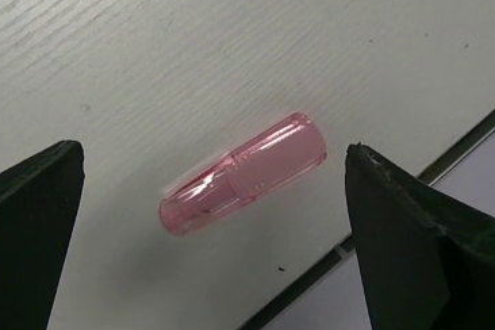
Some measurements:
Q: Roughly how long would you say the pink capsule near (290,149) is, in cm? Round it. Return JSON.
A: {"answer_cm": 8}
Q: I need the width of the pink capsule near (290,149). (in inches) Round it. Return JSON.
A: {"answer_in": 1}
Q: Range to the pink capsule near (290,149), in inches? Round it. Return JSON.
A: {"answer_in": 10}
